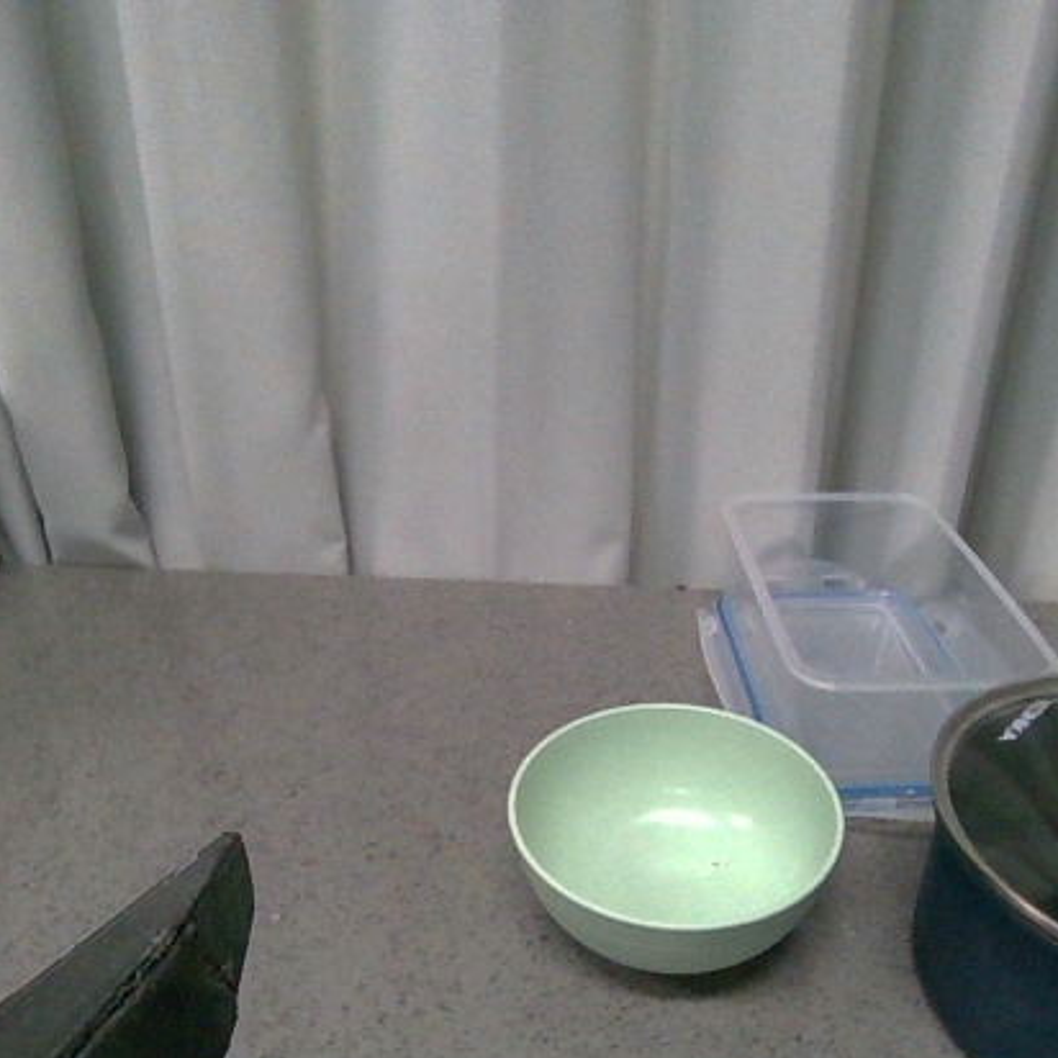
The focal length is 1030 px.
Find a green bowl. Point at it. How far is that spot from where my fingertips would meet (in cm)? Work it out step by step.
Where the fingertips would meet: pixel (648, 858), depth ≈ 10.0 cm
Green bowl: pixel (674, 828), depth ≈ 47.5 cm
Ahead = object depth − fingertip depth = 47.5 − 10.0 = 37.5 cm
Right of the fingertips ≈ 4.1 cm
Down from the fingertips ≈ 7.0 cm
Total distance = √(ahead² + right² + down²) = √(37.5² + 4.1² + 7.0²) = 38.4 cm
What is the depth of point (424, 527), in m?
0.691
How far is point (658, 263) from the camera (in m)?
0.610
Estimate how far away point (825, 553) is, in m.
0.668
